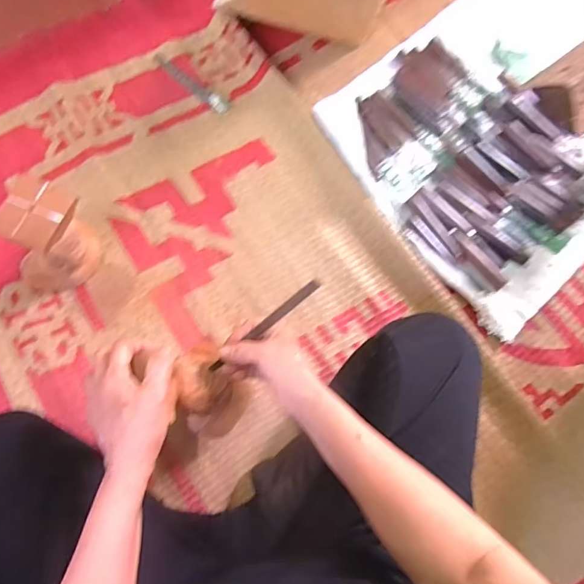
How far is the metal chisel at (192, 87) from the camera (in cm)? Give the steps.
Endpoints: (156, 59), (228, 109)
True size ≈ 15.3 cm
Size in pixels = √((228 - 156)² + (109 - 59)²) = 88 px
Focal length ≈ 450 px
Distance = focal length × true size / size in pixels = 450 × 15.3 / 88 = 78.2 cm
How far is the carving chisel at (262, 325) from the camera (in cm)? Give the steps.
Endpoints: (211, 371), (319, 282)
True size ≈ 16.1 cm
Size in pixels = √((319 - 211)² + (371 - 282)²) = 140 px
Distance = focal length × true size / size in pixels = 450 × 16.1 / 140 = 51.8 cm
